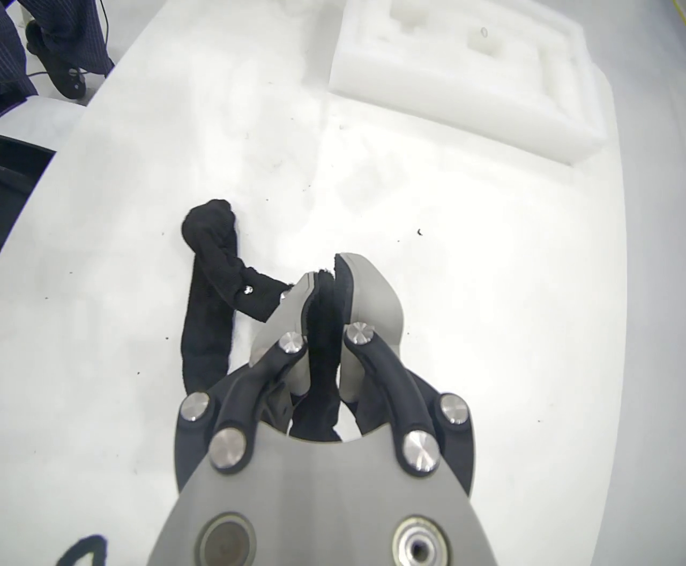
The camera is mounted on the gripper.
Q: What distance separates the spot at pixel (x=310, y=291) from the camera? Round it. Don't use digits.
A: eleven centimetres
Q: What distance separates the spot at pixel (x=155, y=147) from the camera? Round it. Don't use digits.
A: twenty-three centimetres
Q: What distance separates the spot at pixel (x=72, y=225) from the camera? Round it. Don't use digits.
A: twenty-one centimetres
